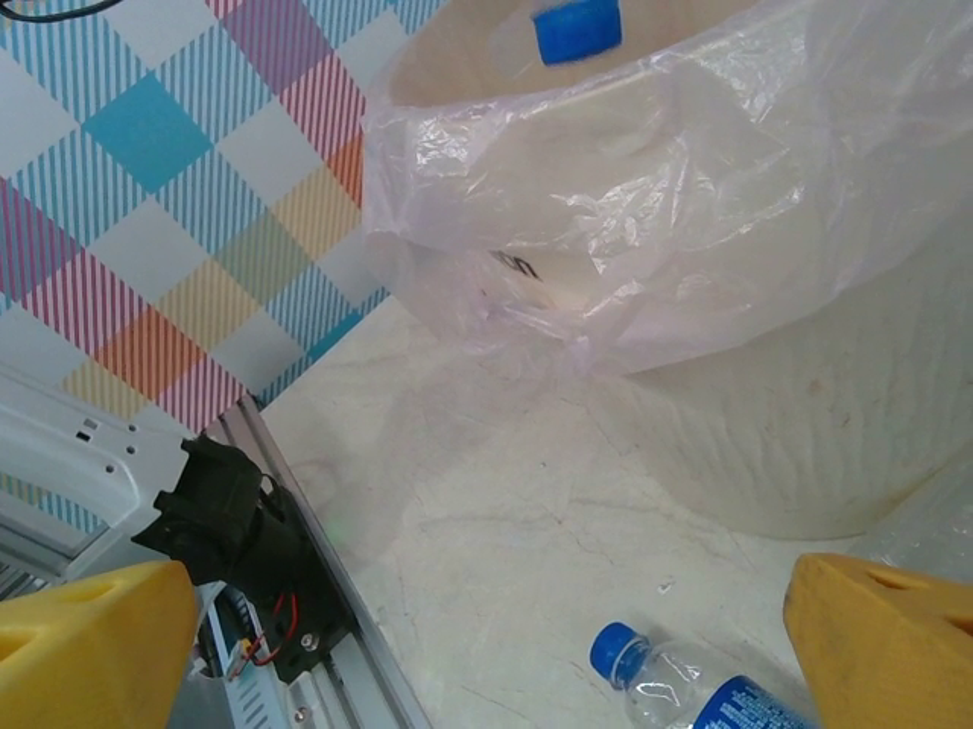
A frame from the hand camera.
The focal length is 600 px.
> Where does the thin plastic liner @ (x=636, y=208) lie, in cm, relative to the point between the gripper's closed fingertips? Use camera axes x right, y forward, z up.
(4.2, 7.2, 7.9)
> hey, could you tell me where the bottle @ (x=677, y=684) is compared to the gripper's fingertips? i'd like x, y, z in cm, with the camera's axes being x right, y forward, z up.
(9.2, 18.6, -11.5)
